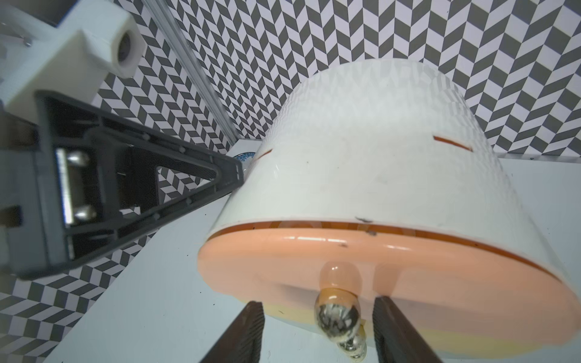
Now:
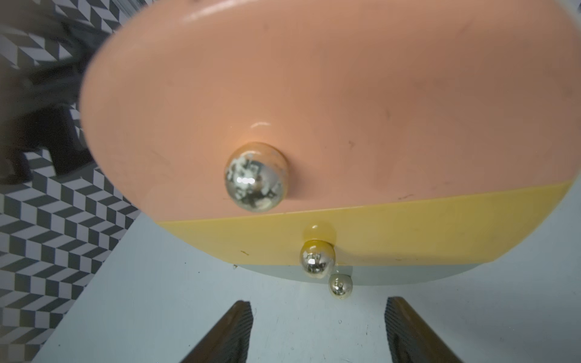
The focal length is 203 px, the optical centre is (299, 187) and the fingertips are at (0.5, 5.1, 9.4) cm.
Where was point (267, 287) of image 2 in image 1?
[282, 331]
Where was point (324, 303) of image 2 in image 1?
[336, 357]
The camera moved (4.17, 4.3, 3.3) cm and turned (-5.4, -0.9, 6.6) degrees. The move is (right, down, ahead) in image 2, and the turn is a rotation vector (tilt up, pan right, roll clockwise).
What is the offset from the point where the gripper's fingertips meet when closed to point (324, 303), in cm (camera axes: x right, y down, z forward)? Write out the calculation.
Match in image 1: (336, 357)
Lens distortion: small
Without the rotation = (336, 357) rotated by (5.4, 0.9, -6.6) degrees = (354, 322)
Disparity in x = 354 − 324 = 30 px
Pixels from centre = 354 − 299 = 55 px
Depth = (focal length × move right − pixels from centre × move ahead) / disparity = (203 × 4.17 − 55 × 3.3) / 30 = (846.51 − 181.5) / 30 = 665.01 / 30 = 22.2 cm
Right of the camera ≈ 2.7 cm
Down from the camera ≈ 11.8 cm
Offset = (right, down, depth) − fingertips = (2.7, 11.8, 22.2) − (0.5, 5.1, 9.4) = (2.2, 6.7, 12.8) cm
Between the fingers? no
